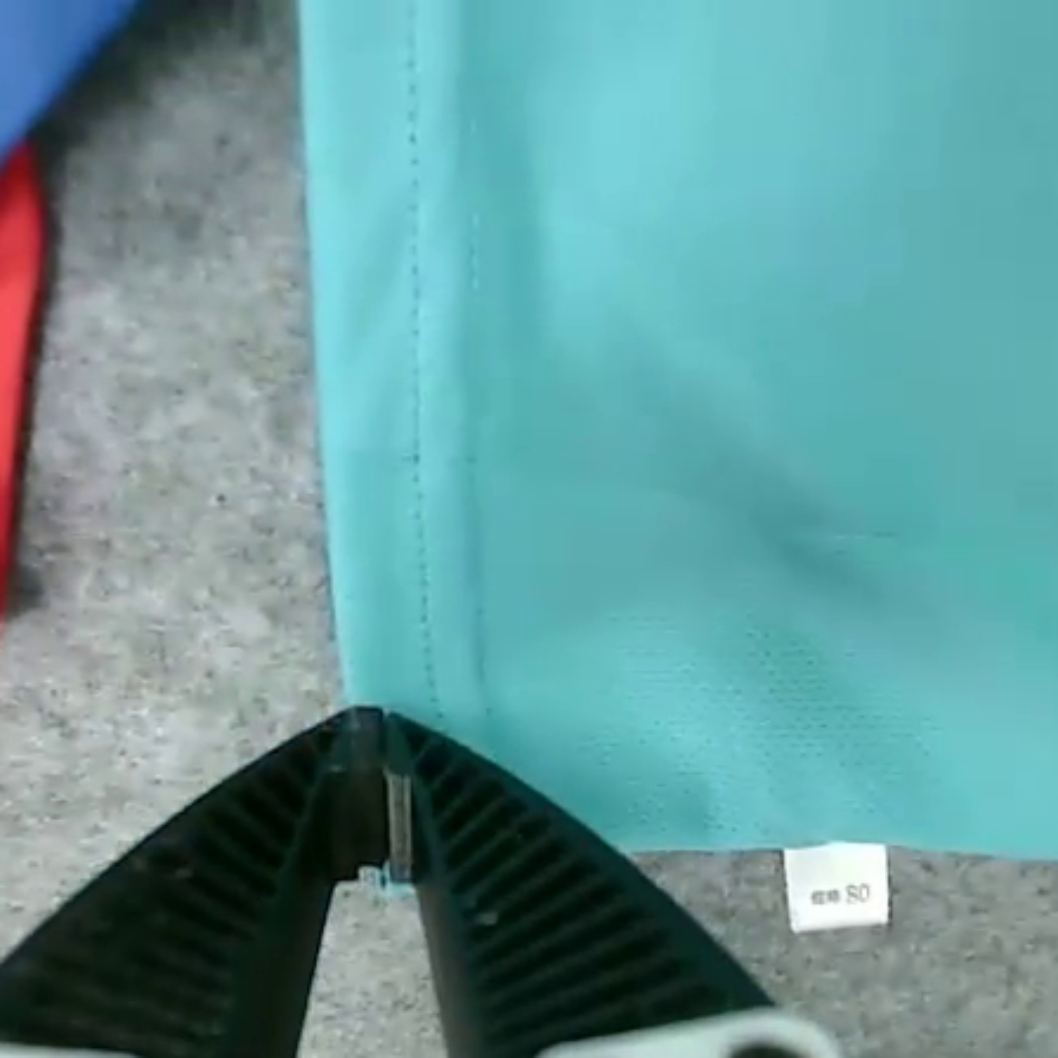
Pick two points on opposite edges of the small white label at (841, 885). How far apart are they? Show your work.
Physical size ≈ 1.6 cm
Edges: (785, 891), (888, 881)
Apparent size = √((888 - 785)² + (891 - 881)²) = 103 px
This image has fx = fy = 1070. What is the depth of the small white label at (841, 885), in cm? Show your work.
Distance from the camera = focal length · physical size / apparent size = 1070 · 1.6 / 103 = 16.6 cm
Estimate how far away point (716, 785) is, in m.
0.147
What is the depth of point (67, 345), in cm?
13.6
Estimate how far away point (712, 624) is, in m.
0.143
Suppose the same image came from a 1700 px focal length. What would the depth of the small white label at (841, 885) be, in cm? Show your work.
Distance from the camera = focal length · physical size / apparent size = 1700 · 1.6 / 103 = 26.4 cm
